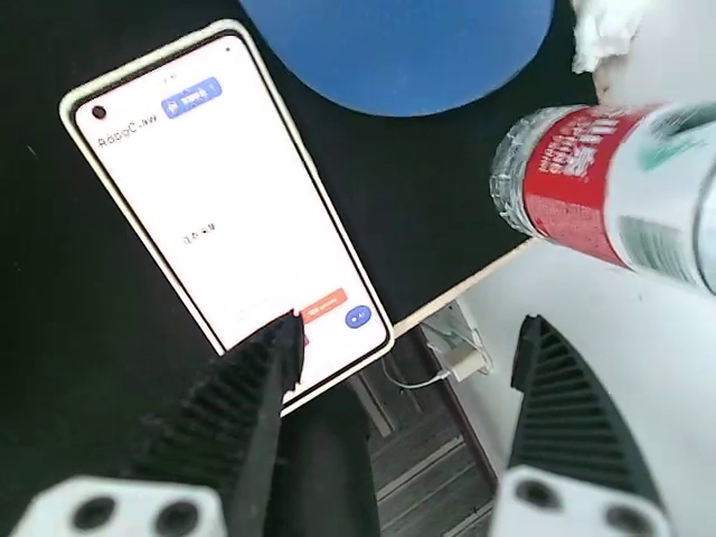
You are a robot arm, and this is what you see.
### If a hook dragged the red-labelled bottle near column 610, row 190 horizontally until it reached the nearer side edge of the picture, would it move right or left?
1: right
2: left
1

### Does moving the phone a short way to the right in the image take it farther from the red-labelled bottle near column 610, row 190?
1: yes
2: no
2

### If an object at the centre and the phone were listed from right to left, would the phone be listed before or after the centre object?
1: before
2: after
2

